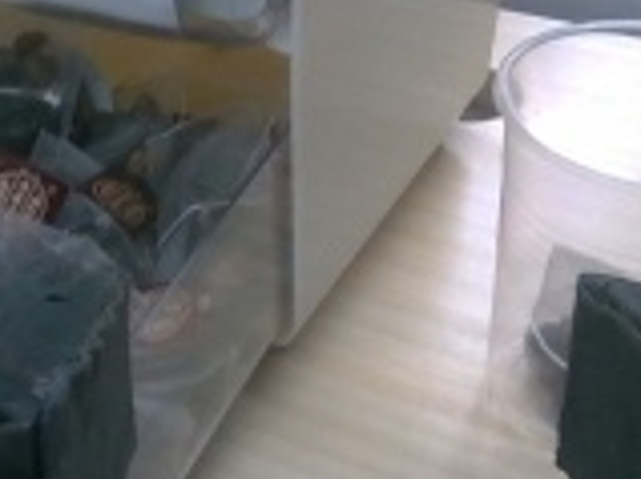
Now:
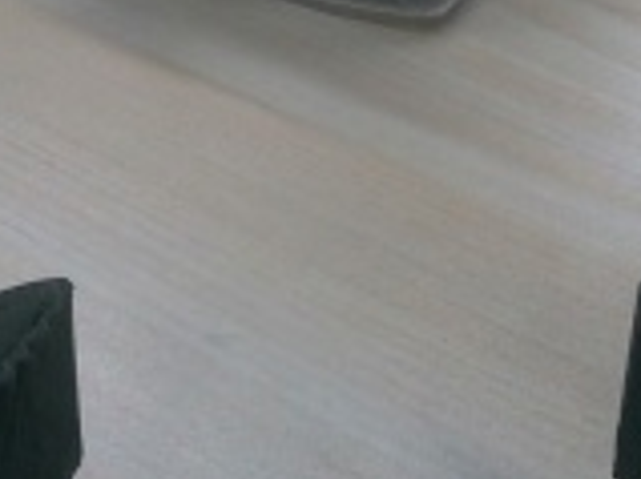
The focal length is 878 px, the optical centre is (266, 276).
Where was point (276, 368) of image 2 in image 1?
out of view
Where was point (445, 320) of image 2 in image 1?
out of view
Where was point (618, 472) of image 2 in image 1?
on the gripper
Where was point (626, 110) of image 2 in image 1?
out of view
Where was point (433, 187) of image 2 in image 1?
out of view
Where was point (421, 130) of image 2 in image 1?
out of view
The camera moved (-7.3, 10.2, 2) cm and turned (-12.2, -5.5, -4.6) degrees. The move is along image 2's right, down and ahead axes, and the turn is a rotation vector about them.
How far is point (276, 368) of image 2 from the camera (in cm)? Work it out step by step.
Same point in image 1: out of view, so can't triangulate
Depth ≈ 13.5 cm
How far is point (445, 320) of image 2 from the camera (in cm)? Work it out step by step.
Same point in image 1: out of view, so can't triangulate
Depth ≈ 13.9 cm
